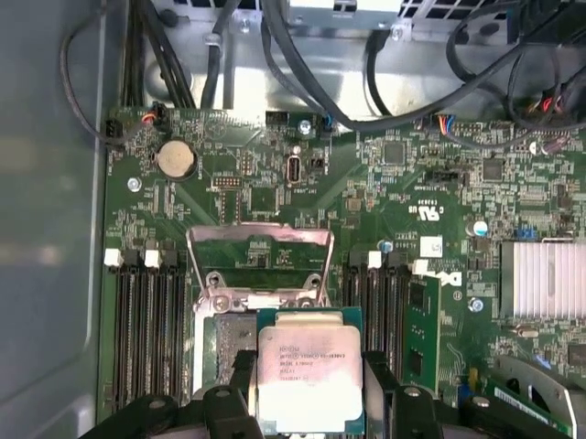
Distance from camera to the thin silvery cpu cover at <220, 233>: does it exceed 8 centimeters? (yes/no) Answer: Yes
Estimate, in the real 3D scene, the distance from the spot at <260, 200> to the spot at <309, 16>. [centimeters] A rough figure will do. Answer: Approx. 10 centimeters
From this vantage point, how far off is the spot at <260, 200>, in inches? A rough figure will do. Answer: Approx. 8 inches
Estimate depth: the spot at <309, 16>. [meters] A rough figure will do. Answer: Approx. 0.13 meters
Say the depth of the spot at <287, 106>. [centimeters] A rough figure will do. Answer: Approx. 22 centimeters
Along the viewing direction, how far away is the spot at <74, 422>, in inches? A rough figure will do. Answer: Approx. 7 inches
